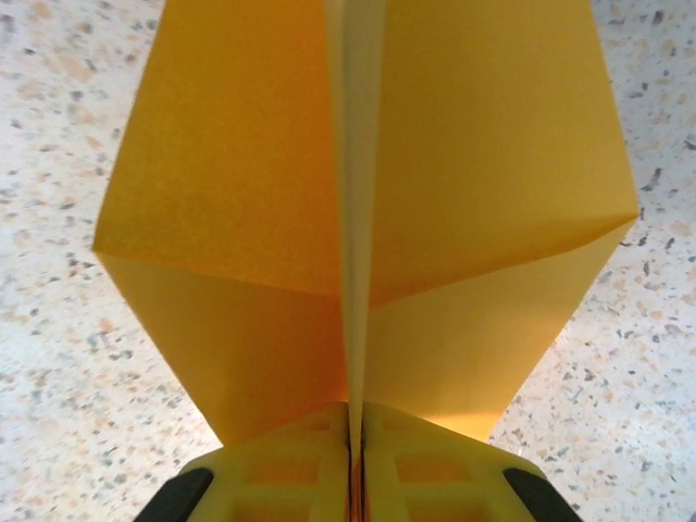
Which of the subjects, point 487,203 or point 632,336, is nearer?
point 487,203

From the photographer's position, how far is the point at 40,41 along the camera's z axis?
0.095 m

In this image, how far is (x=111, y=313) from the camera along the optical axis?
0.375 ft

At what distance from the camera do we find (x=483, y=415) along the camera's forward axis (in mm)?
104

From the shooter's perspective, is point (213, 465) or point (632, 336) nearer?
point (213, 465)

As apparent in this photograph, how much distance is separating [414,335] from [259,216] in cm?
4.0

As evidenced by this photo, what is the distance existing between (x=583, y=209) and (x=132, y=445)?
137 millimetres

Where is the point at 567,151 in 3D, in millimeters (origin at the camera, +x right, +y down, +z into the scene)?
(42, -22, 81)

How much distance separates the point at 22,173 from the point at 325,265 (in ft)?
0.268

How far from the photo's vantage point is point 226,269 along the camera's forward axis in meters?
0.084

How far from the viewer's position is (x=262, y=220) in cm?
8.3

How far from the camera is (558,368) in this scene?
0.113m

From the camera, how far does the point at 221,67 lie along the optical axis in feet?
0.260

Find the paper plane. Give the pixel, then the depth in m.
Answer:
(239,196), 0.082 m

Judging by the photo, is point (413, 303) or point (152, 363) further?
point (152, 363)

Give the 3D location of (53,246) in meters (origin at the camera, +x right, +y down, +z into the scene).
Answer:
(-0.077, -0.005, 0.109)

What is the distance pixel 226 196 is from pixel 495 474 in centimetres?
6.6

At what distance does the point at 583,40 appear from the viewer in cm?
8.0
